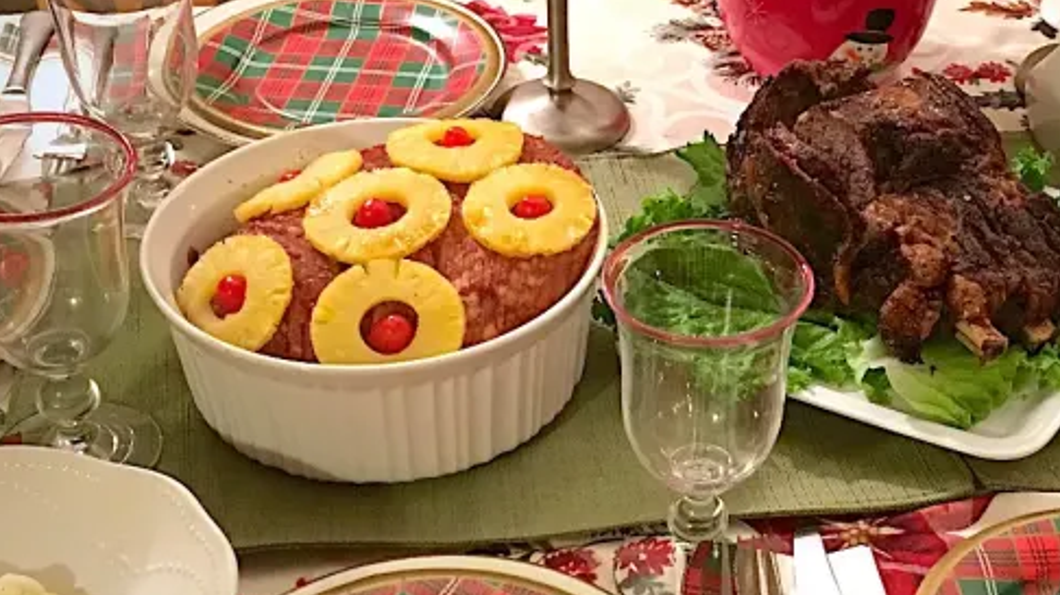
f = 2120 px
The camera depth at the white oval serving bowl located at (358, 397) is 41.9 inches.
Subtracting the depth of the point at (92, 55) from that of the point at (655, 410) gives -8.6 inches.
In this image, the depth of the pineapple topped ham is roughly 43.3 inches.
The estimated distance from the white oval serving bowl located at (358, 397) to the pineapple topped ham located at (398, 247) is 3.4 inches.
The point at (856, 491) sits 44.3 inches from the camera.
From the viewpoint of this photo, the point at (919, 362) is 46.6 inches away.
